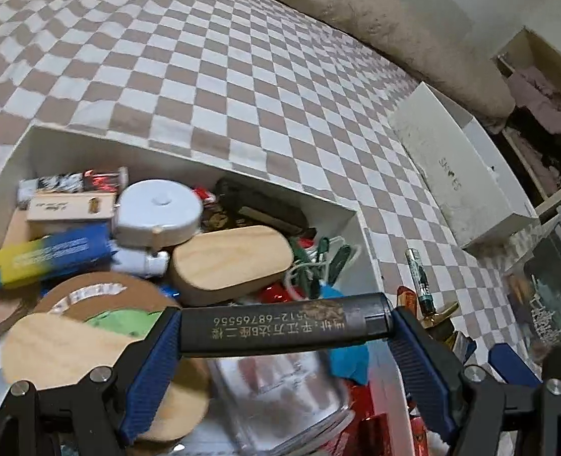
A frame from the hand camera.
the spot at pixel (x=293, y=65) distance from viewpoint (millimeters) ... 488
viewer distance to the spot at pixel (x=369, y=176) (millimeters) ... 411
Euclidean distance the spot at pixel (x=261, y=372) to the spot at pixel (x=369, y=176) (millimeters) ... 323
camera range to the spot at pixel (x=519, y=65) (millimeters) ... 1105
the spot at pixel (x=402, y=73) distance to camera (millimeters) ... 887
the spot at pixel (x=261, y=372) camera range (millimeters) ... 158
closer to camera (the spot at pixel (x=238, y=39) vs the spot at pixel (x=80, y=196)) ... spot at pixel (x=80, y=196)
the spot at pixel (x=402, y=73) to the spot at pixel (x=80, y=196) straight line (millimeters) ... 1030
